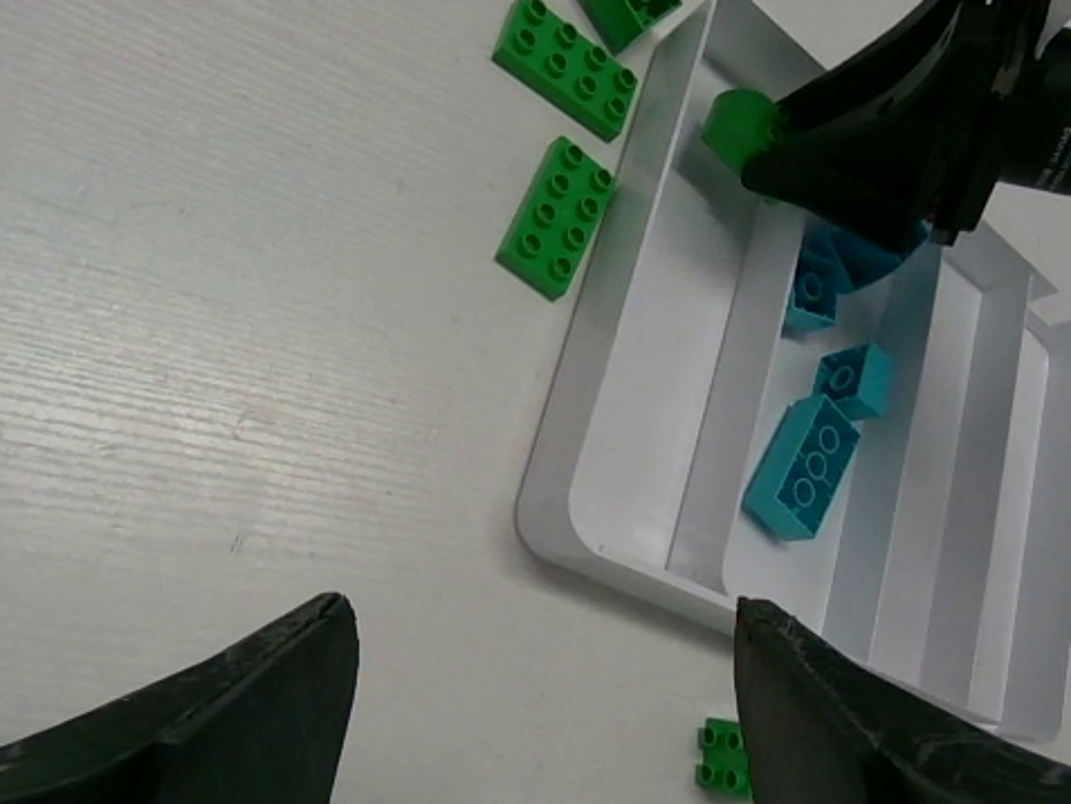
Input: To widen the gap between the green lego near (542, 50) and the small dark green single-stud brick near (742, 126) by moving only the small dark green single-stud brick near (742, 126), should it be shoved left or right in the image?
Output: Right
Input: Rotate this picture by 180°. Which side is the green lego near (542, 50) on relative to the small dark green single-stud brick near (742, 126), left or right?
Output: Right
